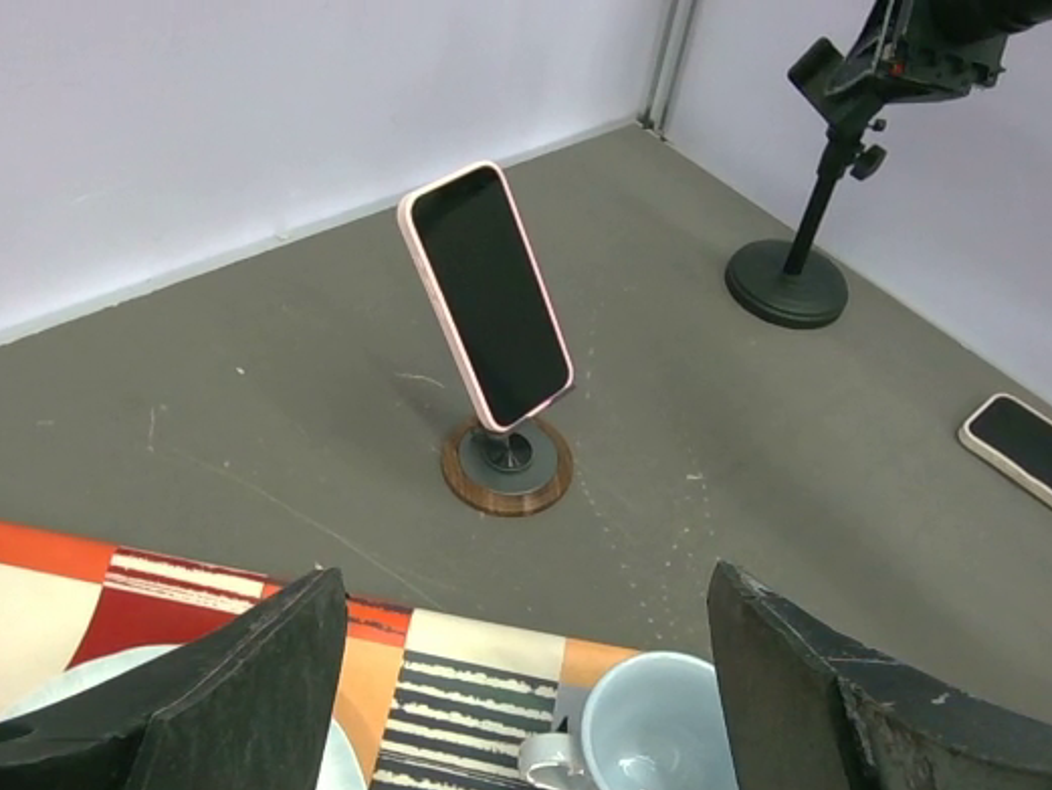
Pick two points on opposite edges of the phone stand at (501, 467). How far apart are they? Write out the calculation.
True span ~ 9.2 cm
Opposite edges: (443, 467), (572, 467)
Span in the image = 572 - 443 = 129 px
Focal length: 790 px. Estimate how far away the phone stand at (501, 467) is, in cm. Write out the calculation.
Depth = focal length * true span / span in the image = 790 * 9.2 / 129 = 56.3 cm
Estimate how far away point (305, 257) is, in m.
0.68
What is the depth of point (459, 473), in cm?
55.0
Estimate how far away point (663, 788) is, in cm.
41.3
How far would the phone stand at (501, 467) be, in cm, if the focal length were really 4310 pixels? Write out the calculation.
Depth = focal length * true span / span in the image = 4310 * 9.2 / 129 = 307.4 cm
